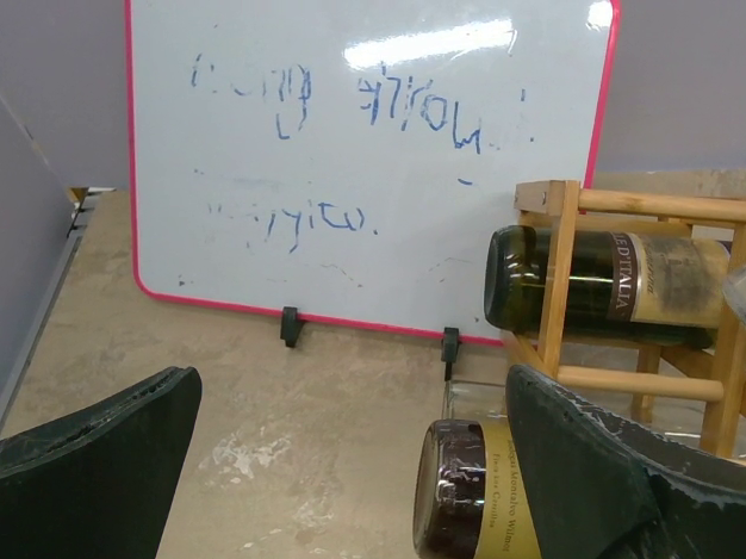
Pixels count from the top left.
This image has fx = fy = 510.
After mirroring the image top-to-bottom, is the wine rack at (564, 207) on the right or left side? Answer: right
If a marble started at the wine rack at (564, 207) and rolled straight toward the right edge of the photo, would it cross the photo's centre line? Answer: no
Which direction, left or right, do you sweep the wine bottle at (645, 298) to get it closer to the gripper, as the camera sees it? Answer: left
